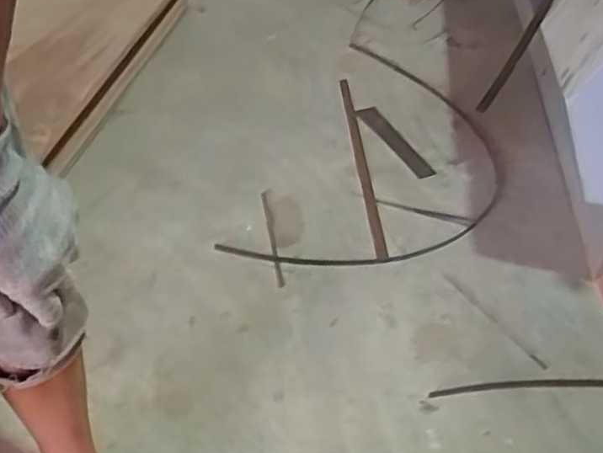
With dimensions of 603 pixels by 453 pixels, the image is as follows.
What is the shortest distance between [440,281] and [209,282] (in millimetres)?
398

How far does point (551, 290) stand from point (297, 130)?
2.218 ft

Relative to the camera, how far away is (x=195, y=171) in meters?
1.38

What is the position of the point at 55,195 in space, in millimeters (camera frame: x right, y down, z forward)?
(-186, -23, 508)

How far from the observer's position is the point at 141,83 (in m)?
1.56

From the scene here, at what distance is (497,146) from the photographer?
1472 mm

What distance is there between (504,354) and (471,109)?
740 mm

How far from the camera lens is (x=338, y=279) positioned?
3.832 ft

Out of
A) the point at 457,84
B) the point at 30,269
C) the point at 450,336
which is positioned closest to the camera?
the point at 30,269

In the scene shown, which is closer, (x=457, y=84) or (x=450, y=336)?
(x=450, y=336)

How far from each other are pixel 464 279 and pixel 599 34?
0.44m

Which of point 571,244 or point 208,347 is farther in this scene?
point 571,244

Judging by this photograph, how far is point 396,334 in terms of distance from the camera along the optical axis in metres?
1.08

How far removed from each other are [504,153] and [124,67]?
0.87m

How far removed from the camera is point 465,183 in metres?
1.40

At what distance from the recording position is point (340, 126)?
5.008 ft

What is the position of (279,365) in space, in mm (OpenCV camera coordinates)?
(-34, 212, 1030)

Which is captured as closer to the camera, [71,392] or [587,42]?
[71,392]

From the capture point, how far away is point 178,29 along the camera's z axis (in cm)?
174.4

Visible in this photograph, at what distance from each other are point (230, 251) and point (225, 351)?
0.731 feet

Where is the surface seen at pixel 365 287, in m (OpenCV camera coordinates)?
(0.110, 0.105, 1.156)

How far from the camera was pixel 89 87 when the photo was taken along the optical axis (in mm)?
1409

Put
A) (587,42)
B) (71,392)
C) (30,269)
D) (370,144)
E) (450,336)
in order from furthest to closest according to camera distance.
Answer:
1. (370,144)
2. (450,336)
3. (587,42)
4. (71,392)
5. (30,269)
